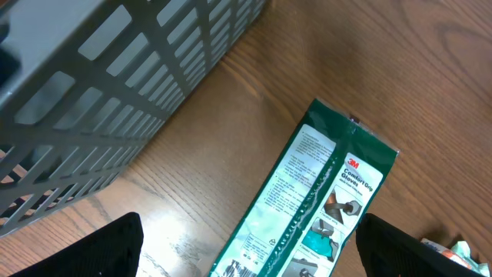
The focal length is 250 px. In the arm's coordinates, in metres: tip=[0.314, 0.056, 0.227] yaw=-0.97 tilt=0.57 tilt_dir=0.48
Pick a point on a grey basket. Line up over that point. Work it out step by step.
Grey basket: at (86, 108)
Spot straight below the gripper: (232, 184)
Gap right in the image ≈ -0.081 m
Gap up in the image ≈ 0.052 m
Image right, in the arm's axes = (cos(yaw), sin(yaw)) = (cos(-0.97), sin(-0.97)) = (0.565, -0.825)
Image up, in the arm's axes = (-sin(yaw), cos(yaw)) = (0.825, 0.565)
Move = gap right × image right + gap up × image up = -0.081 × (0.565, -0.825) + 0.052 × (0.825, 0.565) = (-0.003, 0.096) m
Goal = tip + move = (0.314, 0.056) + (-0.003, 0.096) = (0.311, 0.152) m
Distance to move = √((-0.003)² + 0.096²) = 0.096 m
Already lined up (within 0.02 m)? 0.096 ≥ 0.02, so no
